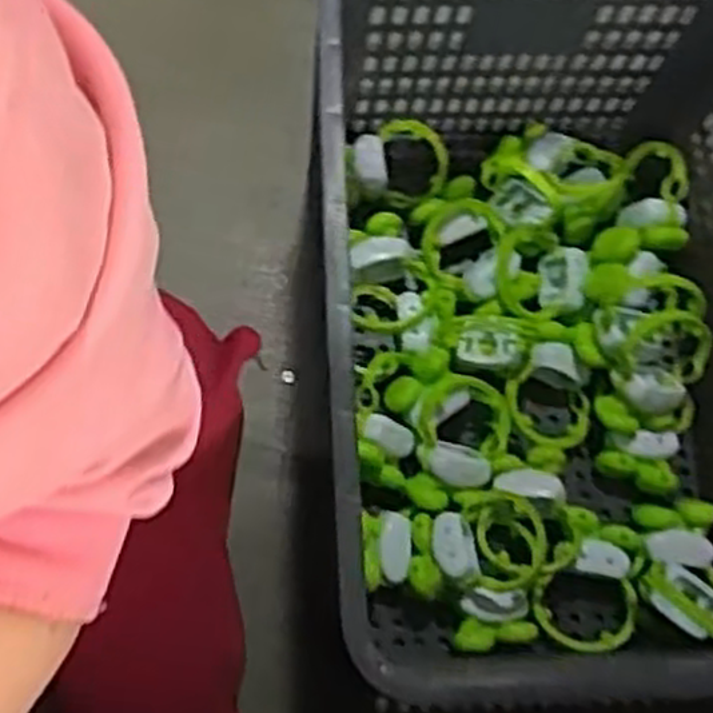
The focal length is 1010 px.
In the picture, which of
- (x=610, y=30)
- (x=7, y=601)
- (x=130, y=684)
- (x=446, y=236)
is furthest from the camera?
(x=446, y=236)

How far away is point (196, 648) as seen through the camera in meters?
0.595

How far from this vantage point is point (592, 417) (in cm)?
104.4

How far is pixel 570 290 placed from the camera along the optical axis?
1.066 meters

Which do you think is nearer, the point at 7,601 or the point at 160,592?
the point at 7,601

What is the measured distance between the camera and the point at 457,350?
3.397 ft

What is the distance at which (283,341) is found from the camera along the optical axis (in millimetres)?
1076

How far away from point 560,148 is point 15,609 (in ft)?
3.082

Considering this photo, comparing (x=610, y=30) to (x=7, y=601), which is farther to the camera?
(x=610, y=30)

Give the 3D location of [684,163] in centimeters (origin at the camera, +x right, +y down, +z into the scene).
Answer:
(34.1, -20.2, 105.8)

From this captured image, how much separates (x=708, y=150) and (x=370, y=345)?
0.399 metres

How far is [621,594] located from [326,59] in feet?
1.971

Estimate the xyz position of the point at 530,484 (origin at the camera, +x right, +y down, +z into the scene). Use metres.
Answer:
(0.167, 0.122, 0.984)

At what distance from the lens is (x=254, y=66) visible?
1.163 metres

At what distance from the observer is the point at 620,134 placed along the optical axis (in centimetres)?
115.4

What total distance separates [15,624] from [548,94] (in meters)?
0.940

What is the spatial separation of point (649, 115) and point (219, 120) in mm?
481

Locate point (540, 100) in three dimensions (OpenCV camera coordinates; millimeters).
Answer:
(198, -277, 1088)

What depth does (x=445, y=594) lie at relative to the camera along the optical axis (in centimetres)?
95.0

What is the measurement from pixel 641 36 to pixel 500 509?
48.4 cm

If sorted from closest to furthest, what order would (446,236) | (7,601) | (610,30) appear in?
(7,601), (610,30), (446,236)

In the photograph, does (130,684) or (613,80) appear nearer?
(130,684)

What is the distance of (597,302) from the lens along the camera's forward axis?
3.335 ft
